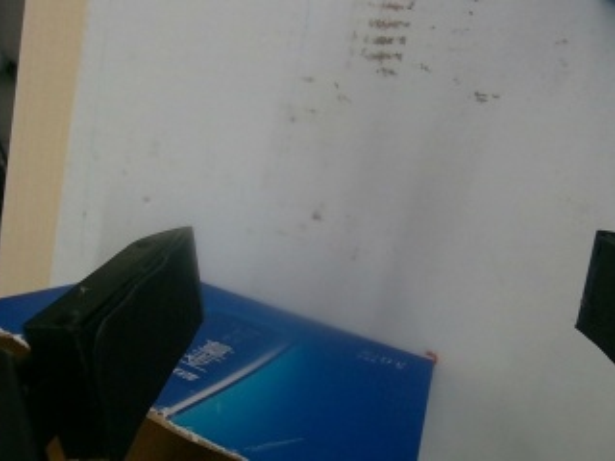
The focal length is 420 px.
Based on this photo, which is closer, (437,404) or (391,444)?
(391,444)

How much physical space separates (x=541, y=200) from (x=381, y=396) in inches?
6.48

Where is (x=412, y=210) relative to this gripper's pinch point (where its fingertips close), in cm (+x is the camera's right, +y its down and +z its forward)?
(5.5, -2.2, 18.3)

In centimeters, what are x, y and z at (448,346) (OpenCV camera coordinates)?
(10.3, 8.4, 29.4)

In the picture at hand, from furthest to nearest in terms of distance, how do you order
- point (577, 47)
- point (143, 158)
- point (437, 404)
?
point (143, 158)
point (437, 404)
point (577, 47)

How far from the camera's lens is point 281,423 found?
19.4 cm

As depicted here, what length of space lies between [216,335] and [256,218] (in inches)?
4.10

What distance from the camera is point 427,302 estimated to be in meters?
0.296

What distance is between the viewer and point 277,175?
1.077ft

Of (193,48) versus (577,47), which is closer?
(577,47)

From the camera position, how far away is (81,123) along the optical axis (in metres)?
0.389

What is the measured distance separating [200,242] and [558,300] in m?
0.276

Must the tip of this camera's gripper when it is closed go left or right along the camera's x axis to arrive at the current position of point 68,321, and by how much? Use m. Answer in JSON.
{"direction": "left", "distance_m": 0.054}

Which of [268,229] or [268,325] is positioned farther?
[268,229]

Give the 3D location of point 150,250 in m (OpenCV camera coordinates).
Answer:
(-0.030, 0.004, 0.083)

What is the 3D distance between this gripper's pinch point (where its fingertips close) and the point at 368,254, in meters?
0.198

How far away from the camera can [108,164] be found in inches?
15.06

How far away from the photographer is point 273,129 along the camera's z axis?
0.326 meters

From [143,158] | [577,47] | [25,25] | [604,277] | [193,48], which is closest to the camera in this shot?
[604,277]

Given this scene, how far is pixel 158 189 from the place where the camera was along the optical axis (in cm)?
36.7

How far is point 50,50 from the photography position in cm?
40.8

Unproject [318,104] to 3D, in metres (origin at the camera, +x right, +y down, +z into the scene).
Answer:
(0.009, -0.094, 0.312)

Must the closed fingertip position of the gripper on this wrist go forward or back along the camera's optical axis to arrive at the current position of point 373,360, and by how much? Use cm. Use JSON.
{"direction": "forward", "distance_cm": 16.6}

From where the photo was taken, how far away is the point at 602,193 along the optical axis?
9.92 inches

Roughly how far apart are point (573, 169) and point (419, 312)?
142 millimetres

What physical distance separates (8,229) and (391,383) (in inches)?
16.60

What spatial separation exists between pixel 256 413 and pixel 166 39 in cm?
30.1
